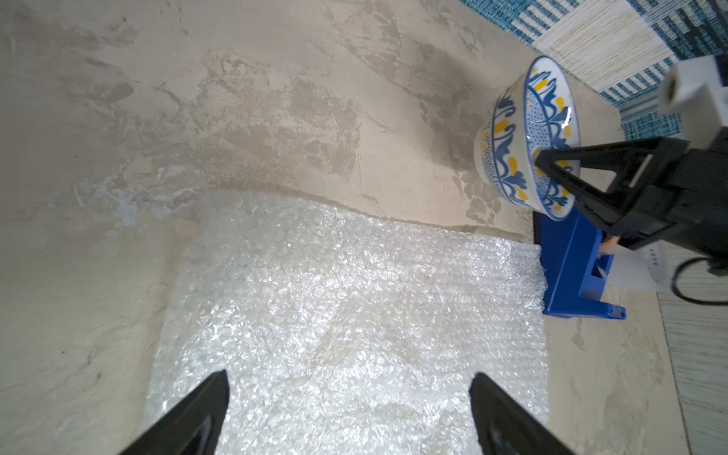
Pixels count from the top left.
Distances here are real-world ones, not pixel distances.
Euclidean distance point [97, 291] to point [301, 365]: 0.14m.
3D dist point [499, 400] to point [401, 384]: 0.17m.
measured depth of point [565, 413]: 0.31m.
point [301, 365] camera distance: 0.19m.
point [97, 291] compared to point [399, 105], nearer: Point [97, 291].
